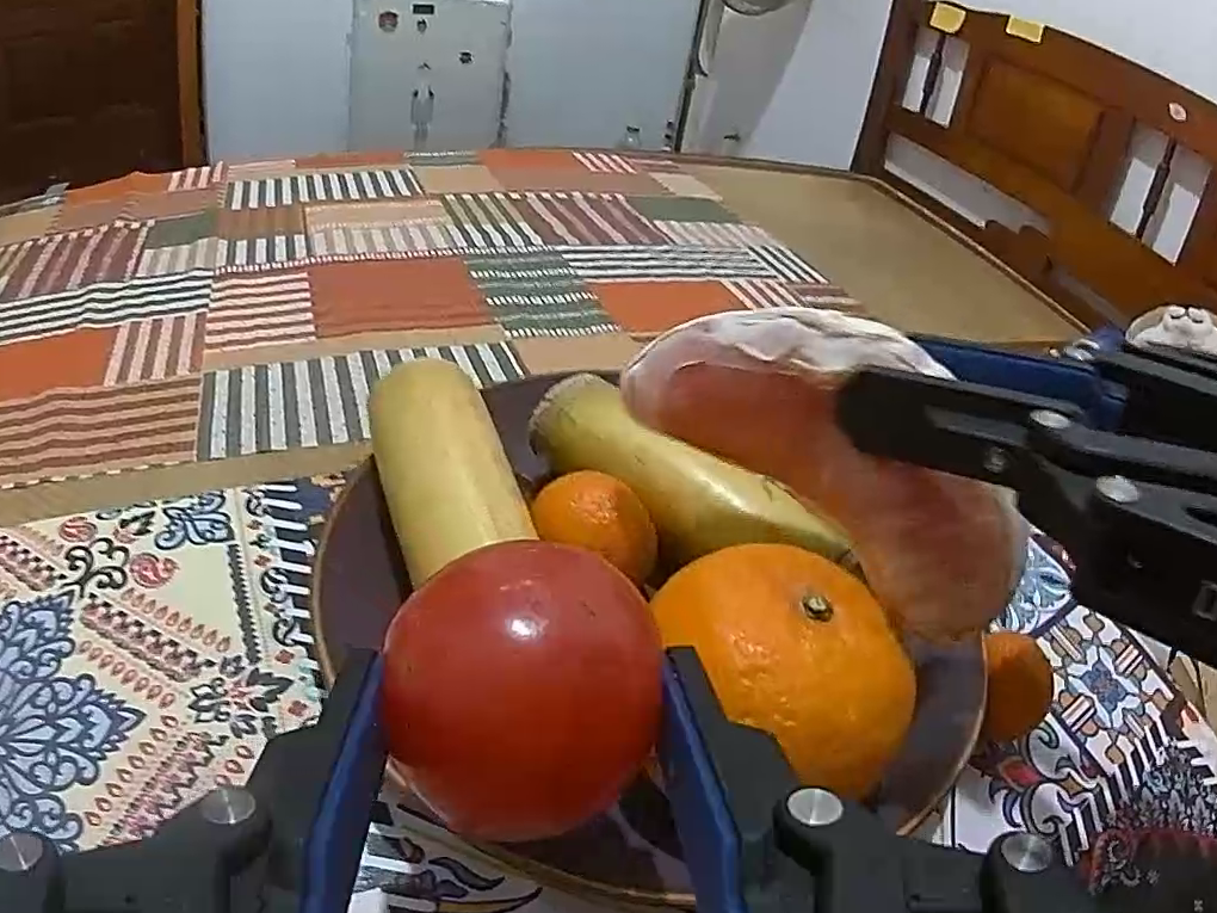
The horizontal direction the peeled pomelo segment at (x=746, y=387) must move in the image to reach the red tomato at (x=526, y=657) is left.
toward the red tomato at (x=526, y=657), the camera-relative depth direction for the peeled pomelo segment at (x=746, y=387): closer
Vertical direction in the photo, the red tomato at (x=526, y=657) to the peeled pomelo segment at (x=746, y=387): up.
Considering only the image's vertical axis, the way the peeled pomelo segment at (x=746, y=387) lies from the brown plate at (x=626, y=856) is up.
